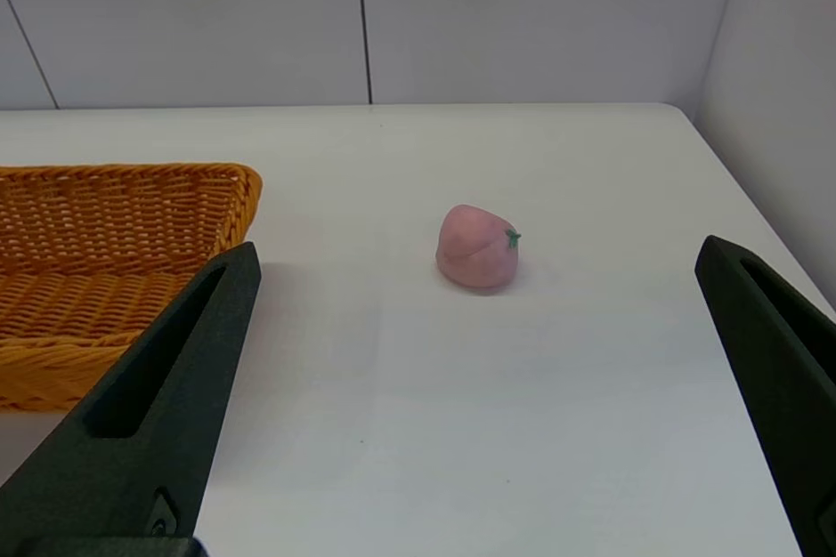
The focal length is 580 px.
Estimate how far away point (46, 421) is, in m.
0.318
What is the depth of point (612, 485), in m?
0.279
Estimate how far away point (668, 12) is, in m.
0.583
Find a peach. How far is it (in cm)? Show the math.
Location: (477, 246)
Edge pixels: (438, 240), (518, 258)
Span in the image = √((518 - 438)² + (258 - 240)²) = 82 px
Actual span ≈ 5.5 cm
Distance = focal length · actual span / span in the image = 580 · 5.5 / 82 = 38.9 cm
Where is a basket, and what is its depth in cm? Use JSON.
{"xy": [31, 269], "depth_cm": 41.8}
